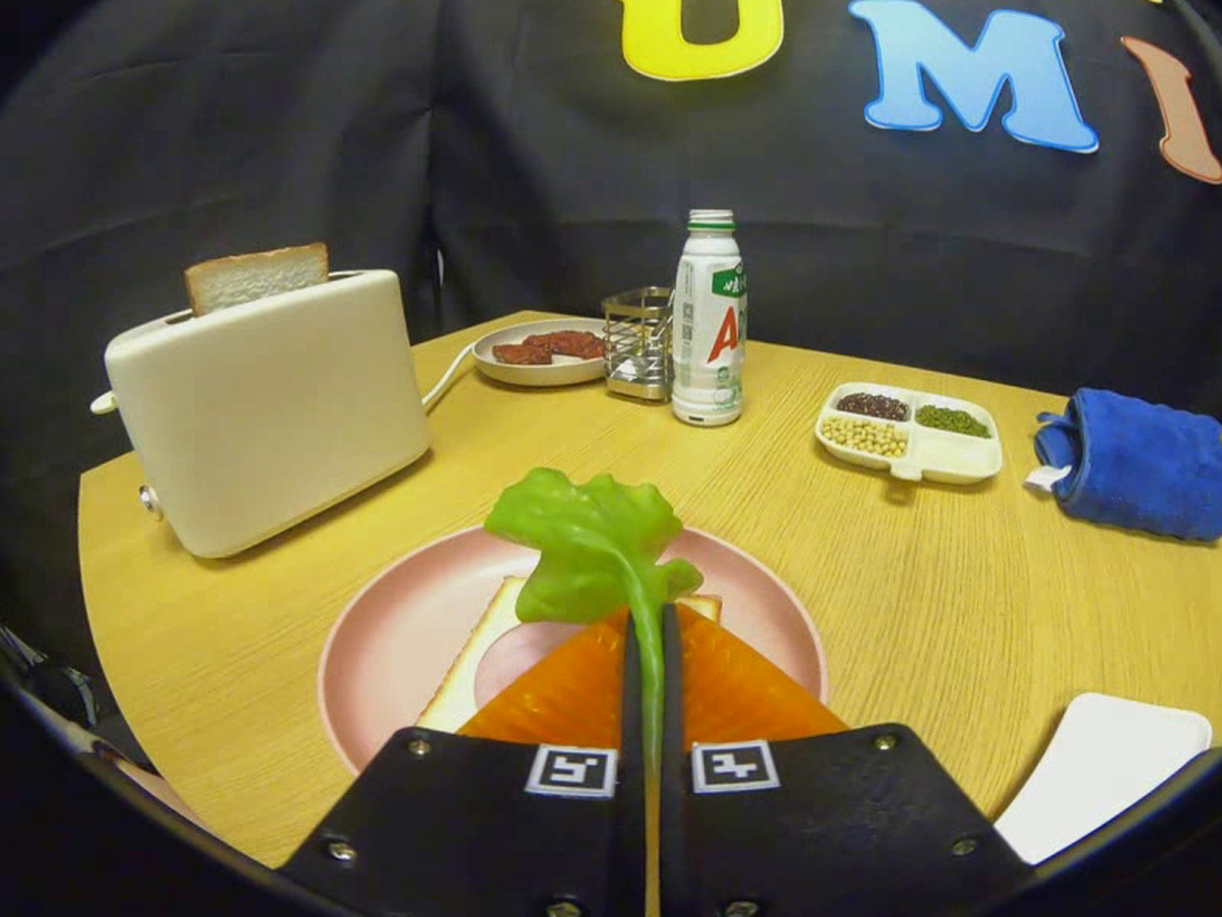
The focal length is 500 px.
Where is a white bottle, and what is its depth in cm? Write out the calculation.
Pixel: (711, 321)
Opposite edges: (670, 316), (748, 319)
Size in the image = √((748 - 670)² + (319 - 316)²) = 78 px
Physical size ≈ 5.8 cm
Distance = focal length × physical size / size in the image = 500 × 5.8 / 78 = 37.2 cm
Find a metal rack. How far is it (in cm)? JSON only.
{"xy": [639, 340], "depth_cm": 43.4}
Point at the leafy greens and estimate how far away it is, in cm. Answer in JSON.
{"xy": [586, 546], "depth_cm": 14.7}
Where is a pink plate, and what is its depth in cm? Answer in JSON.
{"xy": [393, 641], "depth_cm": 16.6}
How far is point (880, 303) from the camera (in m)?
0.574
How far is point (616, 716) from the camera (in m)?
0.082
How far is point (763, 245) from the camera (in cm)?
61.0
